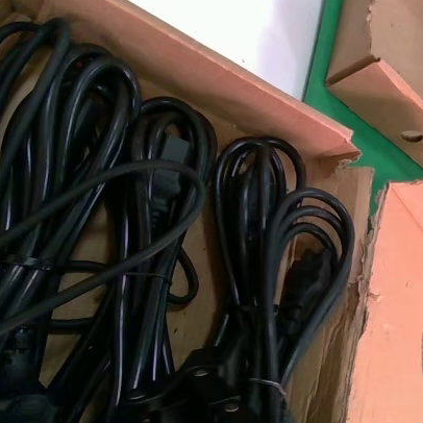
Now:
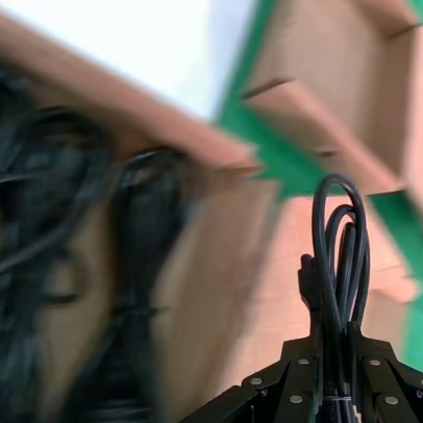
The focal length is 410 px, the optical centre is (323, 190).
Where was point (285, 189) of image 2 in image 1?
[375, 177]
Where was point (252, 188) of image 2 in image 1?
[351, 175]
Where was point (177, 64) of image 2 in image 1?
[262, 50]
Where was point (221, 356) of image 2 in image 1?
[342, 357]
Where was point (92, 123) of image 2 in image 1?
[194, 112]
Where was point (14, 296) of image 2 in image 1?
[141, 296]
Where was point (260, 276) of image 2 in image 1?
[371, 269]
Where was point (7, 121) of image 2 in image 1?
[119, 111]
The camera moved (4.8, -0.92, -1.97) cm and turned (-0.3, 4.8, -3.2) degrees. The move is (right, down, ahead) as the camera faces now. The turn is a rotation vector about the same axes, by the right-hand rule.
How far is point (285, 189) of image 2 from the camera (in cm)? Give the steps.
In image 1: (375, 177)
Lens distortion: small
Corrected for the turn = (375, 177) rotated by (0.3, -4.8, 3.2) degrees = (341, 177)
Parallax in x = 341 - 285 = 56 px
Pixels from centre = 341 - 323 = 18 px
Depth = (focal length · move right - pixels from centre · move ahead) / parallax = (410 · 4.8 - 18 · (-1.97)) / 56 = (1968 - (-35.46)) / 56 = 2003.46 / 56 = 35.8 cm
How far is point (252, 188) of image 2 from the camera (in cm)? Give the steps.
In image 1: (351, 175)
Lens distortion: small
Corrected for the turn = (351, 175) rotated by (0.3, -4.8, 3.2) degrees = (317, 174)
Parallax in x = 317 - 252 = 65 px
Pixels from centre = 317 - 323 = -6 px
Depth = (focal length · move right - pixels from centre · move ahead) / parallax = (410 · 4.8 - (-6) · (-1.97)) / 65 = (1968 - 11.82) / 65 = 1956.18 / 65 = 30.1 cm
